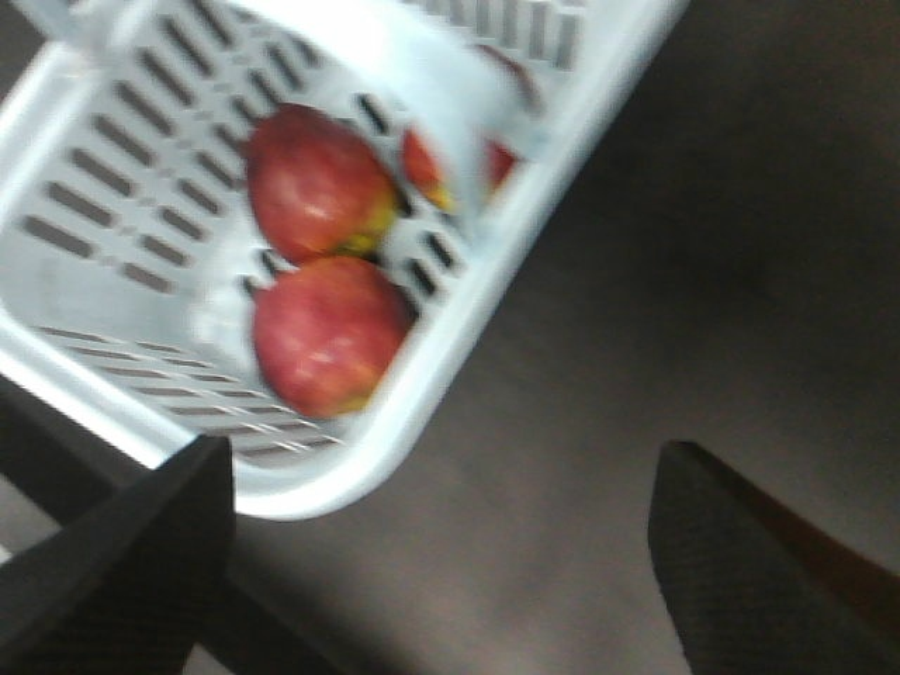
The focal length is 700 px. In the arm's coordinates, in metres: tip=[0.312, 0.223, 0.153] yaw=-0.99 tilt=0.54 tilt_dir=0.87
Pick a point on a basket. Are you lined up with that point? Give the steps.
Basket: pixel (132, 246)
Going straight down, the gripper lands at: (523, 444)
Offset right in the picture ≈ -0.178 m
Offset up in the picture ≈ 0.089 m
Picture right, in the arm's axes = (cos(yaw), sin(yaw)) = (cos(-0.99), sin(-0.99)) = (0.549, -0.836)
Picture up, in the arm's axes = (-sin(yaw), cos(yaw)) = (0.836, 0.549)
Move = offset right · picture right + offset up · picture up = -0.178 · (0.549, -0.836) + 0.089 · (0.836, 0.549) = (-0.023, 0.198) m
New position = tip + move = (0.312, 0.223) + (-0.023, 0.198) = (0.289, 0.421) m
Length of the move = √((-0.023)² + 0.198²) = 0.199 m
Lined up (within 0.02 m)? 0.199 ≥ 0.02, so no
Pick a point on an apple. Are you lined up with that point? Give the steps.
Apple: pixel (332, 322)
Going straight down, the gripper lands at: (523, 444)
Offset right in the picture ≈ -0.081 m
Offset up in the picture ≈ 0.055 m
Picture right, in the arm's axes = (cos(yaw), sin(yaw)) = (cos(-0.99), sin(-0.99)) = (0.549, -0.836)
Picture up, in the arm's axes = (-sin(yaw), cos(yaw)) = (0.836, 0.549)
Move = offset right · picture right + offset up · picture up = -0.081 · (0.549, -0.836) + 0.055 · (0.836, 0.549) = (0.002, 0.098) m
New position = tip + move = (0.312, 0.223) + (0.002, 0.098) = (0.314, 0.321) m
Length of the move = √(0.002² + 0.098²) = 0.098 m
Lined up (within 0.02 m)? 0.098 ≥ 0.02, so no
